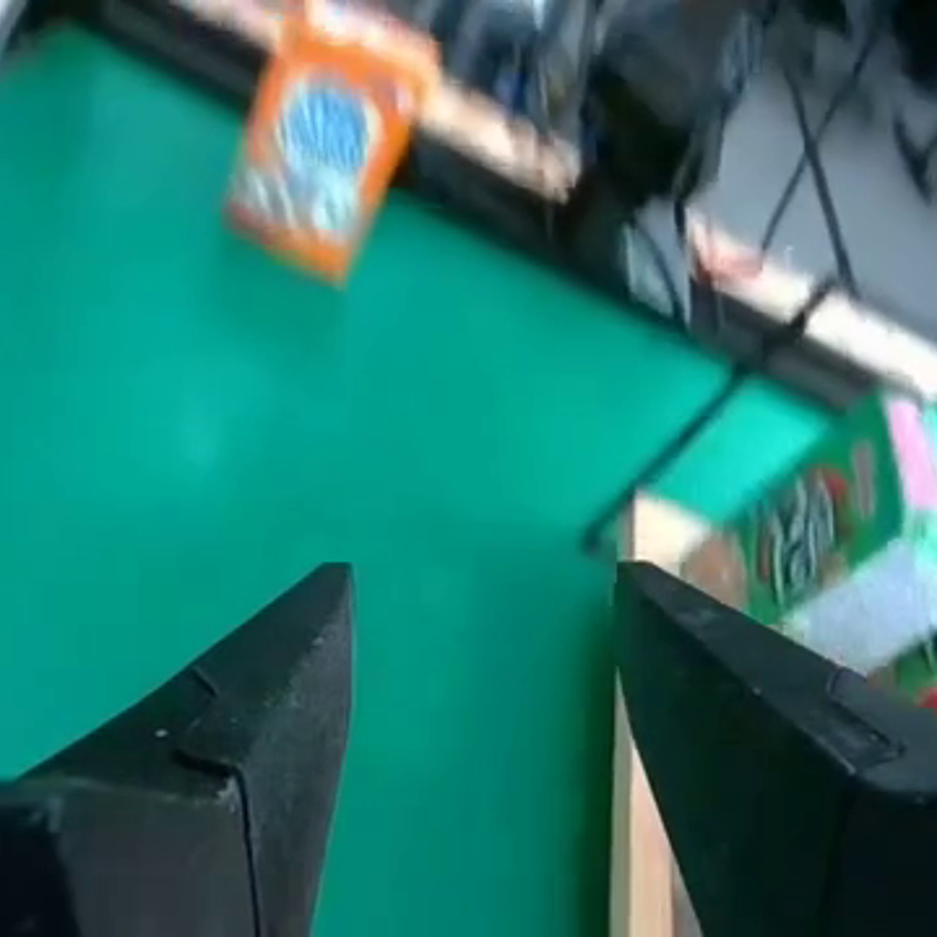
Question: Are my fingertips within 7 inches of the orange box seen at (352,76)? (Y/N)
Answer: N

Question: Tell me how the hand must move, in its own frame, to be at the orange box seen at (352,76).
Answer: 1.8 inches to the left, 3.5 inches up and 13.6 inches forward

